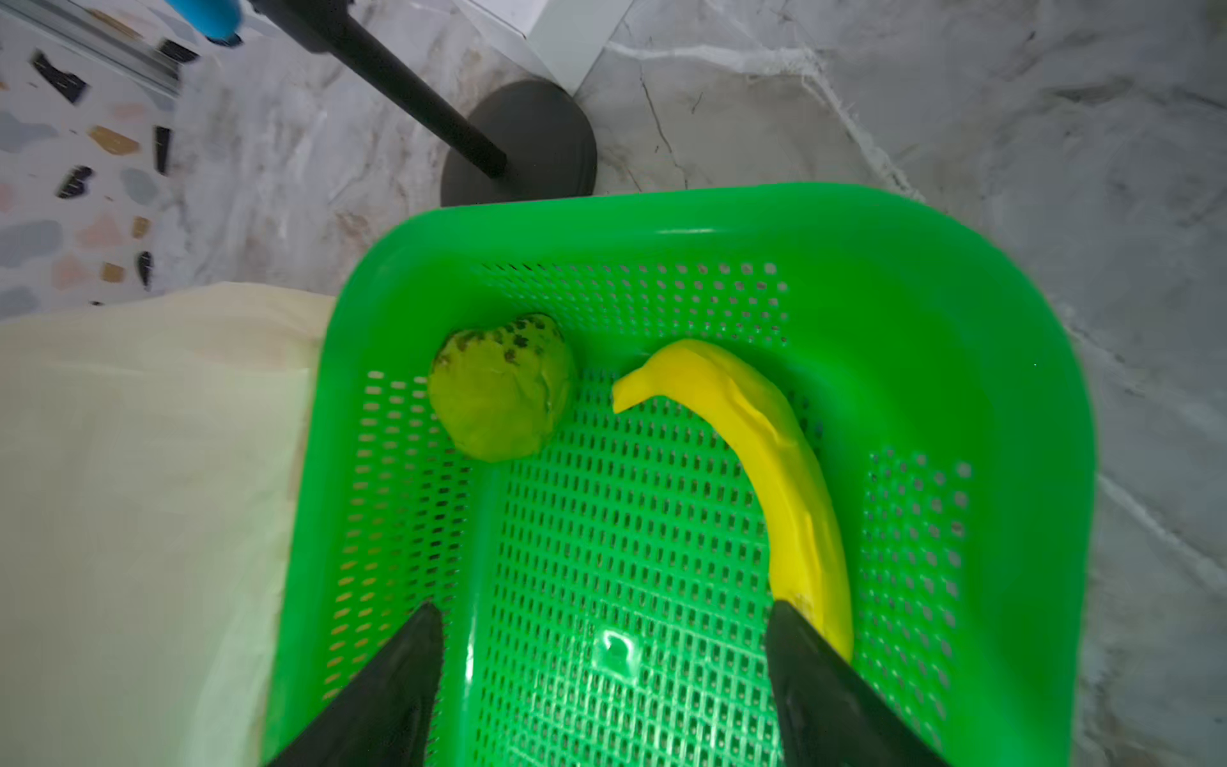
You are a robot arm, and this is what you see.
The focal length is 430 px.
Query: Suppose someone at the camera is told the banana at x=692, y=371 is rightward of the green fruit at x=500, y=387. Were they told the truth?
Result: Yes
Query: Sweeping a vertical line from the image's left edge toward its right, would it reach the green fruit at x=500, y=387 before the banana at x=692, y=371?
Result: Yes
